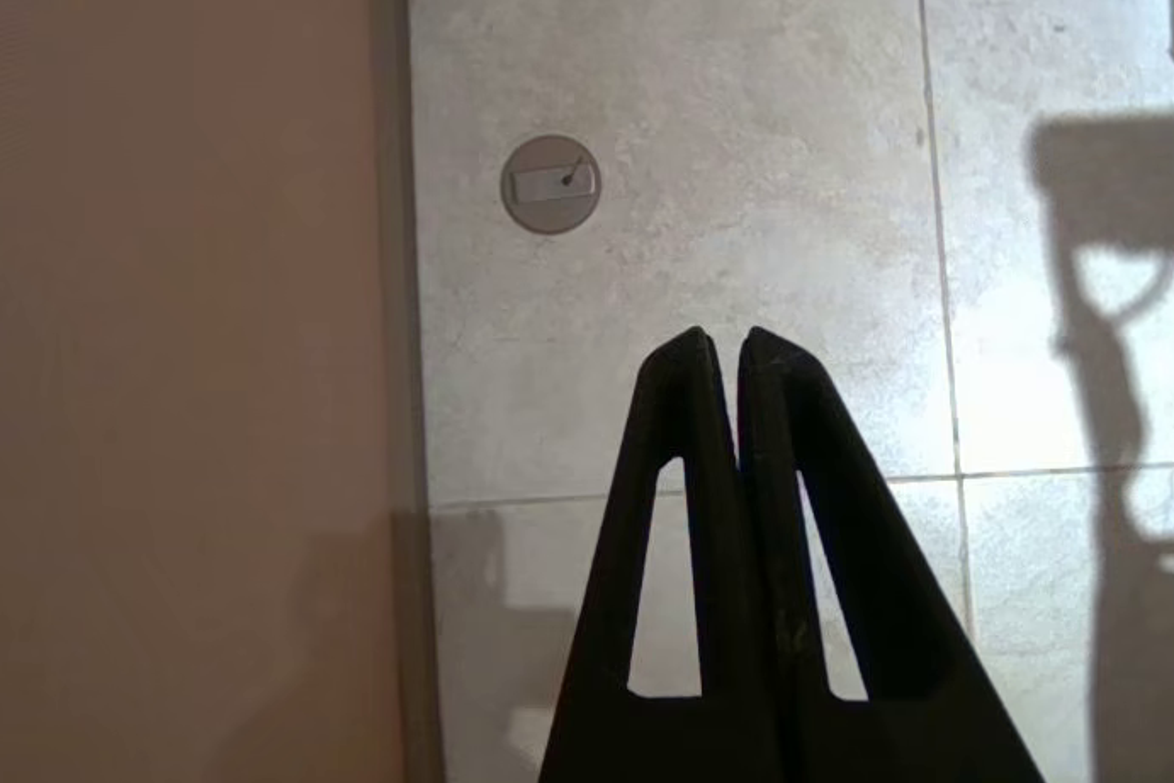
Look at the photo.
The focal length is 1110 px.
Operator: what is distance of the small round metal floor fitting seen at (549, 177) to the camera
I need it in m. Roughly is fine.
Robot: About 0.65 m
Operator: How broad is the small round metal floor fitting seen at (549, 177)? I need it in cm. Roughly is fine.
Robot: About 6 cm
